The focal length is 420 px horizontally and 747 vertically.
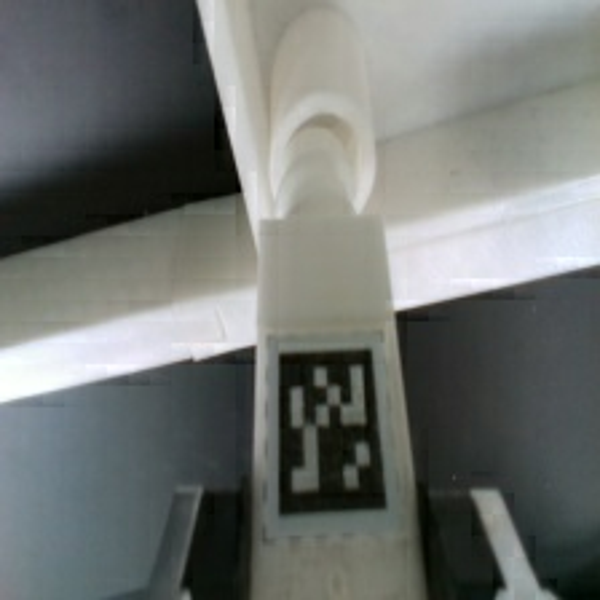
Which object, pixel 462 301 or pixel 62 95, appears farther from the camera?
pixel 462 301

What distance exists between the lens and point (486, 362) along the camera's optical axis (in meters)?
0.236

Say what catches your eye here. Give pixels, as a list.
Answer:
- held leg (333, 376)

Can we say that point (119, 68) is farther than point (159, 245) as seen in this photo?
No

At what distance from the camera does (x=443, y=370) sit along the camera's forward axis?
0.781 ft

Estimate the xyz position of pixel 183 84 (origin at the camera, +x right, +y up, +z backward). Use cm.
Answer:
(-4.3, 4.2, -15.0)

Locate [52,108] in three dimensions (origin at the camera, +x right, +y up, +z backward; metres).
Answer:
(-0.091, 0.038, -0.154)

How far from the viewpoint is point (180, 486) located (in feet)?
0.979

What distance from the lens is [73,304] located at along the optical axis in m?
0.171

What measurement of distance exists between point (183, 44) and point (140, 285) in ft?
0.187

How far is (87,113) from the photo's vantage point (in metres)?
0.155

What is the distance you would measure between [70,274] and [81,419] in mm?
98

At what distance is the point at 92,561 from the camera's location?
0.359 meters

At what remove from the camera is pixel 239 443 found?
0.273 metres

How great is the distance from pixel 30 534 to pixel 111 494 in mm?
86

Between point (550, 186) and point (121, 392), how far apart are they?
8.55 inches

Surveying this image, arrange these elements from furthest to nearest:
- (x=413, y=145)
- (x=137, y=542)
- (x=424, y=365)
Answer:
(x=137, y=542)
(x=424, y=365)
(x=413, y=145)

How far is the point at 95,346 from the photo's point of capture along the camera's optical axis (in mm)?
169
